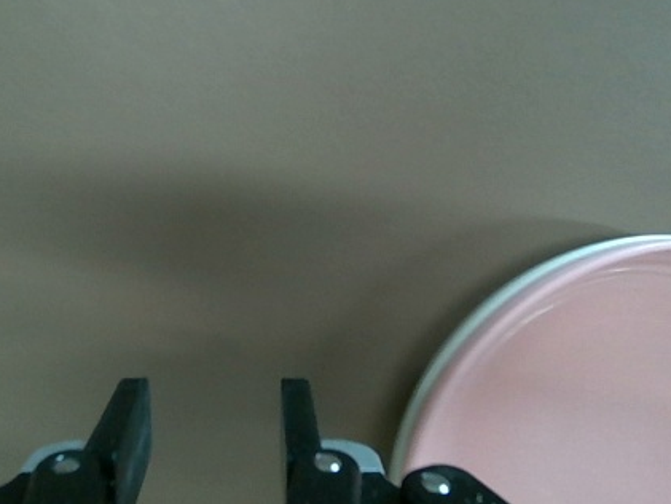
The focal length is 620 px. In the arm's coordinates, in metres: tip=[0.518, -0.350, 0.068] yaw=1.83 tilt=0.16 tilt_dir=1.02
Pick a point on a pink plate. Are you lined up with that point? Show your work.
Pink plate: at (595, 393)
Spot straight below the gripper: (203, 300)
Gap right in the image ~ 0.161 m
Gap up in the image ~ -0.047 m
Image right, in the arm's axes = (cos(yaw), sin(yaw)) = (cos(1.83), sin(1.83)) = (-0.256, 0.967)
Image up, in the arm's axes = (-sin(yaw), cos(yaw)) = (-0.967, -0.256)
Move = gap right * image right + gap up * image up = 0.161 * (-0.256, 0.967) + (-0.047) * (-0.967, -0.256) = (0.004, 0.168) m
New position = tip + move = (0.518, -0.350) + (0.004, 0.168) = (0.522, -0.182) m
Distance to move = sqrt(0.004**2 + 0.168**2) = 0.168 m
Lined up (within 0.02 m)? 0.168 >= 0.02, so no
